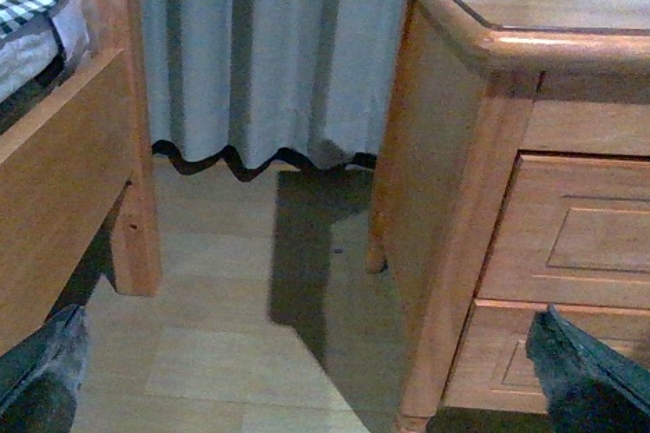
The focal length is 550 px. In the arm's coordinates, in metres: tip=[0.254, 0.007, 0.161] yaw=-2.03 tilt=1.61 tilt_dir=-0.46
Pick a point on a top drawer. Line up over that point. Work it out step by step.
Top drawer: at (603, 234)
Going straight down, the gripper lands: below the picture
Error right in the picture ≈ 0.274 m
Error up in the picture ≈ 0.299 m
Picture right, in the arm's axes = (cos(yaw), sin(yaw)) = (cos(-2.03), sin(-2.03)) = (-0.443, -0.896)
Picture up, in the arm's axes = (-sin(yaw), cos(yaw)) = (0.896, -0.443)
Move = error right · picture right + error up · picture up = 0.274 · (-0.443, -0.896) + 0.299 · (0.896, -0.443) = (0.147, -0.378) m
New position = tip + move = (0.254, 0.007) + (0.147, -0.378) = (0.401, -0.371) m
Distance to move = √(0.147² + (-0.378)²) = 0.406 m
Lined up already (within 0.02 m)? 0.406 ≥ 0.02, so no
